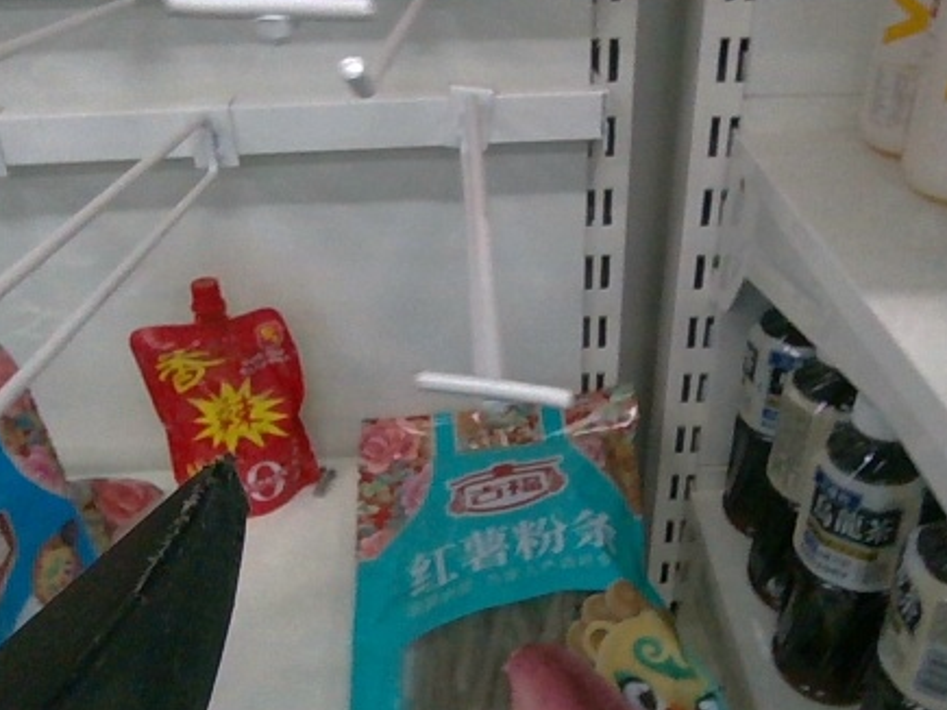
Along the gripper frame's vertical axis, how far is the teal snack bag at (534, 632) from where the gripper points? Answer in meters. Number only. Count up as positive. -0.303
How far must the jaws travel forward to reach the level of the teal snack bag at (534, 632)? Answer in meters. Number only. 0.224
